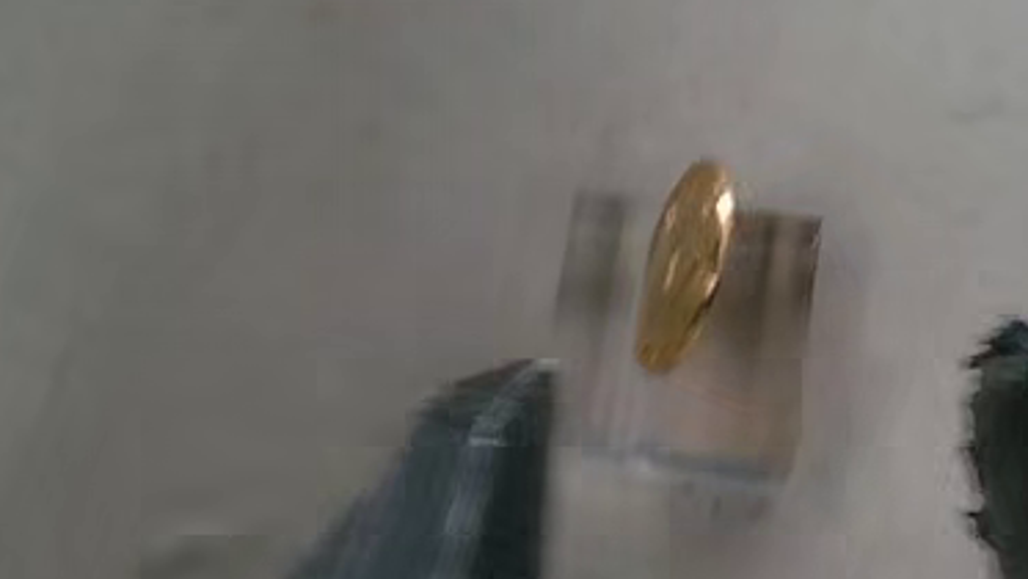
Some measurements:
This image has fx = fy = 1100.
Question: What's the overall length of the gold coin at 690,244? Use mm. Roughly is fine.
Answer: Roughly 25 millimetres.

